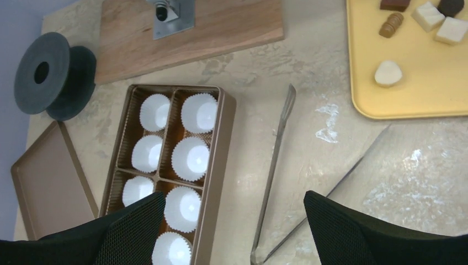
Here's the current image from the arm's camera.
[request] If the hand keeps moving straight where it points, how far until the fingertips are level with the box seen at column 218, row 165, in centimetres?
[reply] 16.4 cm.
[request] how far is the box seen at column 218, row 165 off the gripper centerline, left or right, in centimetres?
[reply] 2.7 cm to the left or so.
